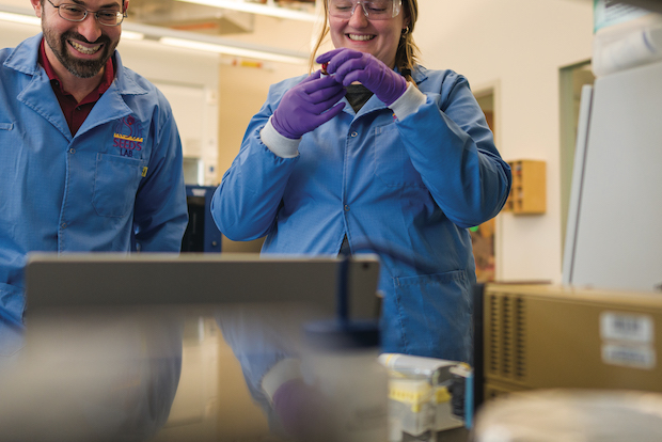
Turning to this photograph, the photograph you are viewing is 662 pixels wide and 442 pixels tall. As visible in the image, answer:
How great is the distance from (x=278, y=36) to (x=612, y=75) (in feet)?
20.1

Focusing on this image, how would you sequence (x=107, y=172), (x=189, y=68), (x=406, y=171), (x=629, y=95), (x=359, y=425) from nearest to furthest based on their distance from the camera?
(x=359, y=425), (x=629, y=95), (x=406, y=171), (x=107, y=172), (x=189, y=68)

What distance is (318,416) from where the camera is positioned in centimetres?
53

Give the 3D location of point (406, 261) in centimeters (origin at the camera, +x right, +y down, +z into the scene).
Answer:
(15, 8, 123)

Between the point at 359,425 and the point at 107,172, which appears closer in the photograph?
the point at 359,425

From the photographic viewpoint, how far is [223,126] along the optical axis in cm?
624

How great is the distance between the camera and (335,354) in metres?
0.53

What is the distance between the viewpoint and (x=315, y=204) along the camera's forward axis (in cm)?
137

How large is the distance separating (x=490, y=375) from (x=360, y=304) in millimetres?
164

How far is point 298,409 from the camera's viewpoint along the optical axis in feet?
1.79

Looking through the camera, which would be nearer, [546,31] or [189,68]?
[546,31]

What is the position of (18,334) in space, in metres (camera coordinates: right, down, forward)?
(-0.68, 0.25, 1.45)

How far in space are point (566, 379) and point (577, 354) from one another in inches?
1.1

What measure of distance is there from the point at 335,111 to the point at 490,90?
4.29 metres

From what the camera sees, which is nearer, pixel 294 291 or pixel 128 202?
pixel 294 291

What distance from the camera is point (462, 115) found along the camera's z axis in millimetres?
1366

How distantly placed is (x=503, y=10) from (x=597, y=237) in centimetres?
470

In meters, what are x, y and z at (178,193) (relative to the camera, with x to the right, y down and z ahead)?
(-0.42, -0.08, 1.78)

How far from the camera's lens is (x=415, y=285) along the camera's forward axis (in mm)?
1301

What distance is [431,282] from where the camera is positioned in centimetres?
131

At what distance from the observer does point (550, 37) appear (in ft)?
14.9

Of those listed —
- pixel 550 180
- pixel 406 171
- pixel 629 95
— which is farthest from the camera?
pixel 550 180

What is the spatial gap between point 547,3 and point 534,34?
0.82 ft
